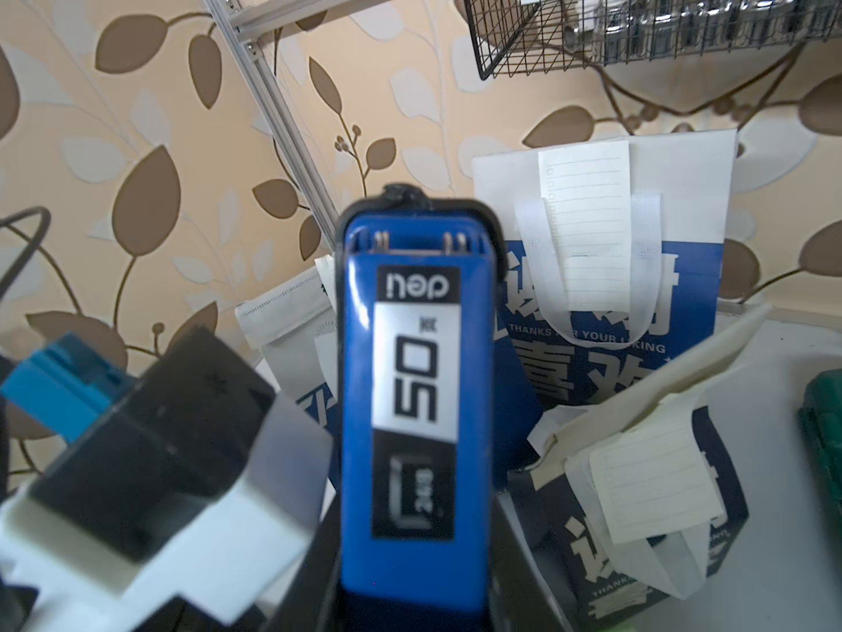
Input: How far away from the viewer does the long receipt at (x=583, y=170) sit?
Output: approximately 12.7 in
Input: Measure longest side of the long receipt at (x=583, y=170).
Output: approximately 5.4 in
